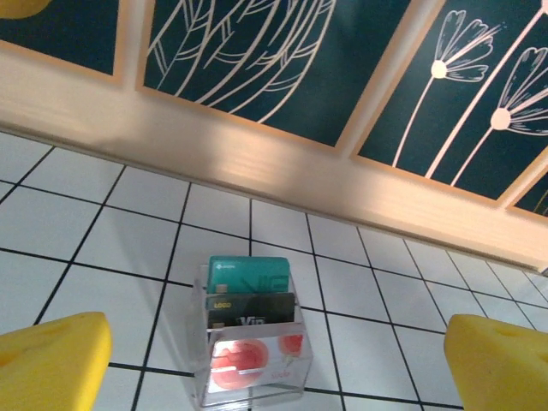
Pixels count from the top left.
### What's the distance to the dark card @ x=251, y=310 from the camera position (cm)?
32.6 centimeters

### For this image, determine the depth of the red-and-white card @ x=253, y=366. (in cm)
29.9 centimeters

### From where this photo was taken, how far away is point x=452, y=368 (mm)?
92 millimeters

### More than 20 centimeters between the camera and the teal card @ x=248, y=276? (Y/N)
Y

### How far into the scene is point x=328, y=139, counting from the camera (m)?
0.550 meters

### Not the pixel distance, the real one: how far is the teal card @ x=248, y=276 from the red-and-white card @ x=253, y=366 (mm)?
84 millimeters

